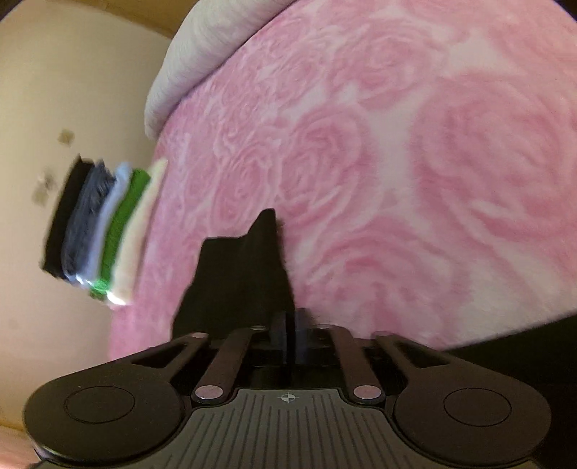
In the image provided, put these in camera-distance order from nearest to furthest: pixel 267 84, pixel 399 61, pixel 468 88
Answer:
pixel 468 88
pixel 399 61
pixel 267 84

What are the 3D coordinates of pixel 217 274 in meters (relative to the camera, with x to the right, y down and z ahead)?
(-0.055, 0.017, 0.197)

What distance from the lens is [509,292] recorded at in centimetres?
7.3

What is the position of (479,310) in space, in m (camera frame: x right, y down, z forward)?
(0.072, 0.023, 0.082)

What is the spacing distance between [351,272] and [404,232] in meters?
0.035

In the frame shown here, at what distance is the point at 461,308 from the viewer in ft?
0.290

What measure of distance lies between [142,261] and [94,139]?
1011 millimetres

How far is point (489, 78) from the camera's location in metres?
0.088

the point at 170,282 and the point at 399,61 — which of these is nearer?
the point at 399,61

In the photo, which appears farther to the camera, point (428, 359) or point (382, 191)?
point (382, 191)

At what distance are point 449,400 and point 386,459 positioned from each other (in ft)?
0.081

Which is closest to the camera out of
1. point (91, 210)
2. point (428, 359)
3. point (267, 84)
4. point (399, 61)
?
point (428, 359)

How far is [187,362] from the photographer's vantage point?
69 millimetres

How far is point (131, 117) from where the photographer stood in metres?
1.086

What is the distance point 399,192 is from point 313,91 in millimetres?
125

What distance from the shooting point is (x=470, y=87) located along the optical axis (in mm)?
97

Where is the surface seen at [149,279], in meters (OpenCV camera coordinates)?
(-0.223, 0.045, 0.383)

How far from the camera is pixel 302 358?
86mm

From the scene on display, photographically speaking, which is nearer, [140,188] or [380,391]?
[380,391]

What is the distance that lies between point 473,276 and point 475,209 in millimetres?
28

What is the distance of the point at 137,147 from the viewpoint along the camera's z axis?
44.07 inches

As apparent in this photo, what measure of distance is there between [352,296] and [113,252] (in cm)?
48.3

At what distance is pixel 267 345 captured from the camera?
0.296ft
